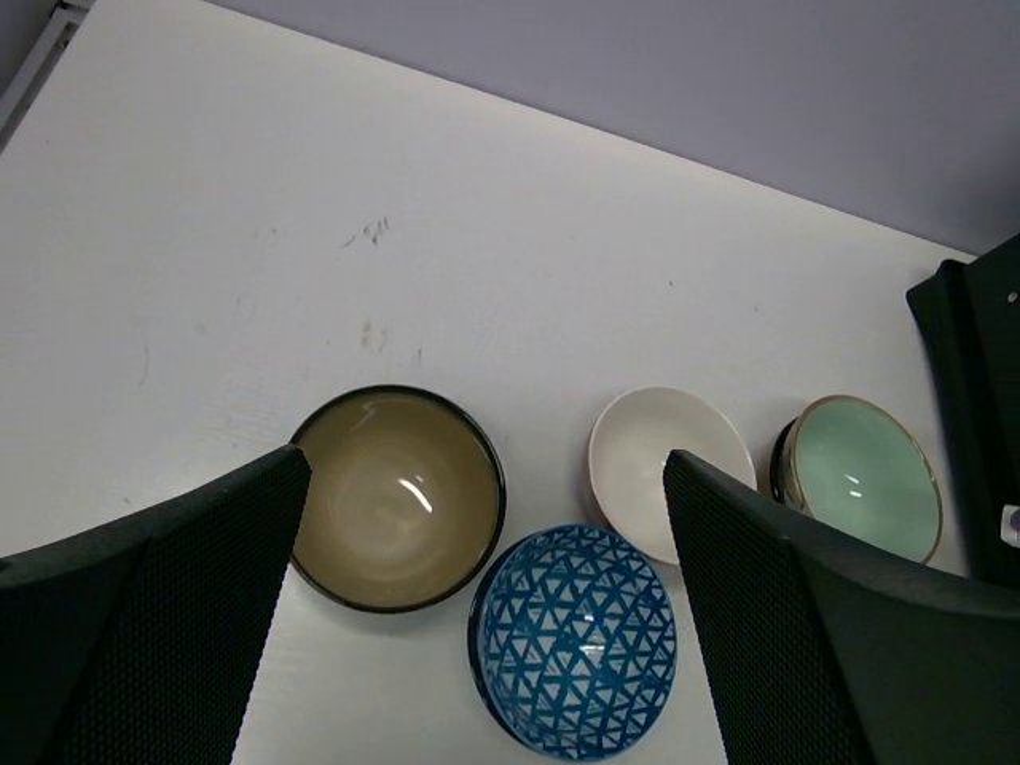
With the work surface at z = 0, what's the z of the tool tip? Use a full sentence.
The fingertips are 10.2 in off the work surface.
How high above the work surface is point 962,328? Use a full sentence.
Measured up from the work surface, point 962,328 is at 1.7 in.
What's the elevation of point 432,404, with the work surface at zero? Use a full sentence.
Measured up from the work surface, point 432,404 is at 2.5 in.
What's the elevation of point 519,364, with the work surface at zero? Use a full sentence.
Measured up from the work surface, point 519,364 is at 0.0 in.
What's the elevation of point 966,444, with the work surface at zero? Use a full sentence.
Point 966,444 is 1.0 in above the work surface.
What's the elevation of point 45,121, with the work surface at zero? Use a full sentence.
Measured up from the work surface, point 45,121 is at 0.0 in.
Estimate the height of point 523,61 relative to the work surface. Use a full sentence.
Point 523,61 is 1.6 in above the work surface.
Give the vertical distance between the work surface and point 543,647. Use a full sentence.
Relative to the work surface, the height of point 543,647 is 0.8 in.
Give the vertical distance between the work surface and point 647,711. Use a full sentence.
Relative to the work surface, the height of point 647,711 is 2.4 in.
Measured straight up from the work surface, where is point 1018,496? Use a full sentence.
Relative to the work surface, the height of point 1018,496 is 1.9 in.
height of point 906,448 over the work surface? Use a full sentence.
Point 906,448 is 2.9 in above the work surface.
